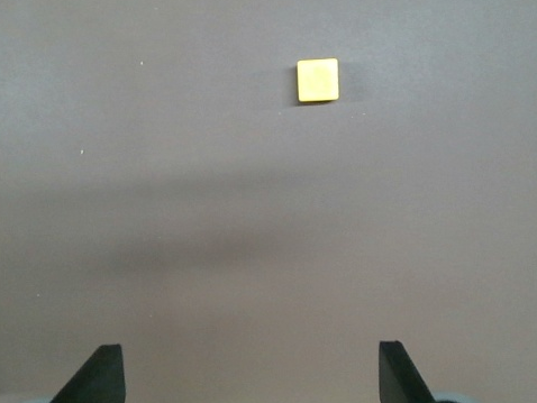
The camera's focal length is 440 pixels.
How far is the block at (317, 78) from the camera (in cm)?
56.0
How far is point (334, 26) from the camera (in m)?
0.573
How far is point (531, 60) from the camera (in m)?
0.568
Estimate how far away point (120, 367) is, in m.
0.156
